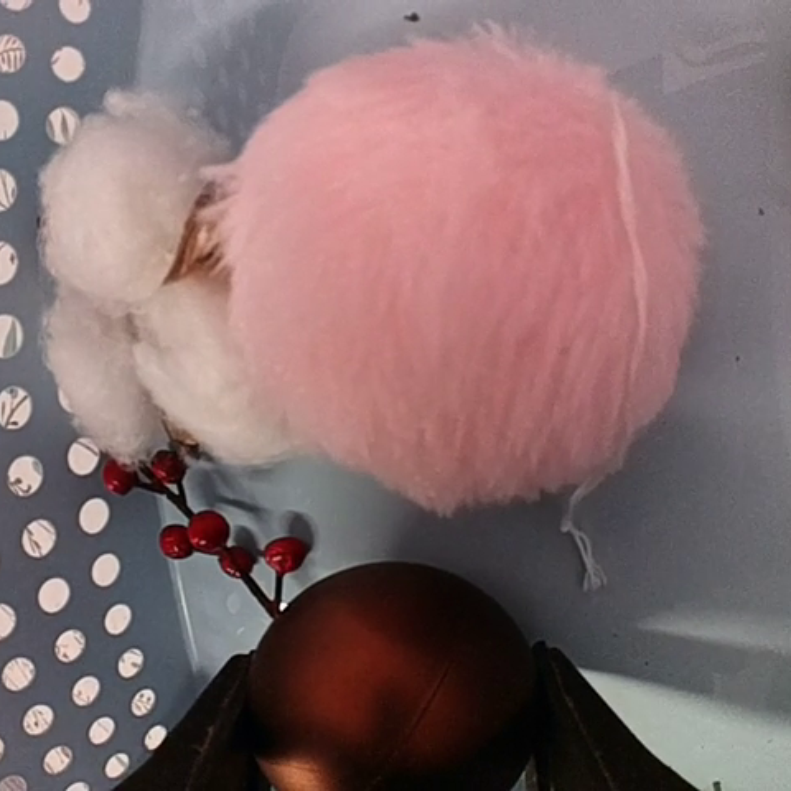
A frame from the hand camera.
> If this photo were mirrored horizontally, would the dark red bauble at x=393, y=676 appear to the left or right of the red ball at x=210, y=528?
Left
> Tallying items from right to left across the image, does the dark red bauble get tallied before the red ball?
Yes
> Is it correct to say that the dark red bauble sits nearer to the camera than the red ball?
Yes
> Would `dist(the red ball) > dist(the dark red bauble)` evaluate to true, with dist measured from the camera?
Yes
